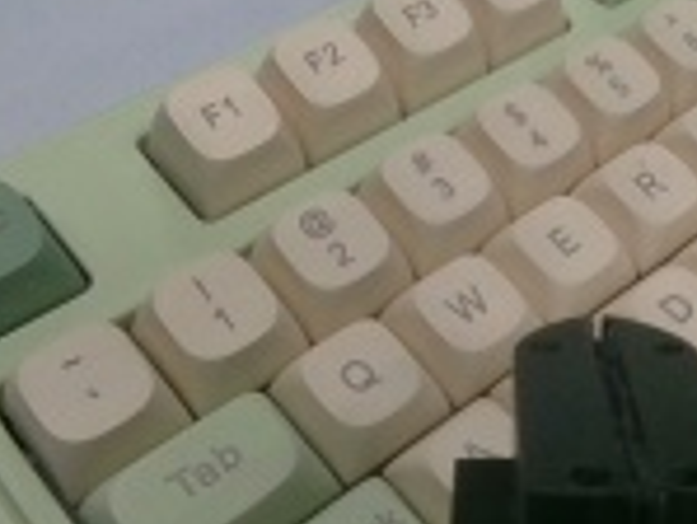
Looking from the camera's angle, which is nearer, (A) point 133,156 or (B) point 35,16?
(A) point 133,156

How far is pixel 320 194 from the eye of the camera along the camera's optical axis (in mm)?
158

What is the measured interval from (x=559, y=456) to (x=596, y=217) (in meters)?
0.083

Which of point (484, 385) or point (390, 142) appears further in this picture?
point (390, 142)

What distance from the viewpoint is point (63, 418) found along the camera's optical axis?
5.05 inches

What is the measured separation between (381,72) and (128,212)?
44mm

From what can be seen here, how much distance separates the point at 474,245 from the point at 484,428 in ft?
0.104

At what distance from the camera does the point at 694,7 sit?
6.92 inches

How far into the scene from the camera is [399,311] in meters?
0.142

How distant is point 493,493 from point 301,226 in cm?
6.7

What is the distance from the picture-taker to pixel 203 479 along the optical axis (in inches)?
4.94

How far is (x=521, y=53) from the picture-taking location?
177 millimetres

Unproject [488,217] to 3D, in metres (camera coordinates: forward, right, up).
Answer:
(0.152, 0.021, 0.007)

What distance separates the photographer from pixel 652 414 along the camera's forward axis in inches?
3.10

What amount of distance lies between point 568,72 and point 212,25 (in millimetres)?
92

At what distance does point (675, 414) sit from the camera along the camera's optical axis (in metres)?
0.079

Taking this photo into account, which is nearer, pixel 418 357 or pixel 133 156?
pixel 418 357

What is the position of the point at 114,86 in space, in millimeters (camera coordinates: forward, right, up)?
(217, -46, 35)

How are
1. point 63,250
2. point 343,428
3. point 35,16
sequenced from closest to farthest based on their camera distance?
point 343,428 < point 63,250 < point 35,16

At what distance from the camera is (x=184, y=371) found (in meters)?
0.136

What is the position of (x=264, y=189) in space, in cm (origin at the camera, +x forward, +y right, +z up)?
(15.8, -1.2, 1.1)

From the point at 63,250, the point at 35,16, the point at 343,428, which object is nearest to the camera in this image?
the point at 343,428

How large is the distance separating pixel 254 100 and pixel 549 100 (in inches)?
1.81
